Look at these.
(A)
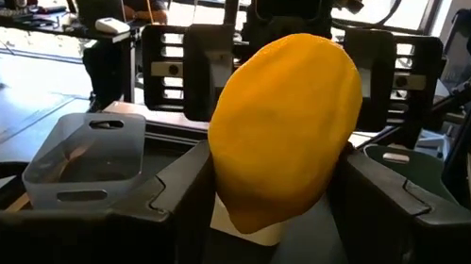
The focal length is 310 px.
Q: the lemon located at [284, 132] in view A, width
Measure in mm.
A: Roughly 38 millimetres.
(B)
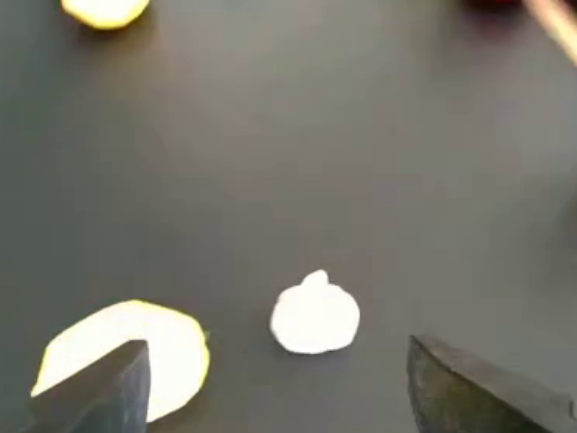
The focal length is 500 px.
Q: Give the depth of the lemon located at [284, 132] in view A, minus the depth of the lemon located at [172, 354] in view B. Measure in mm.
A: -105 millimetres.
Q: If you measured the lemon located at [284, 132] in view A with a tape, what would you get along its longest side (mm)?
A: Roughly 65 millimetres.
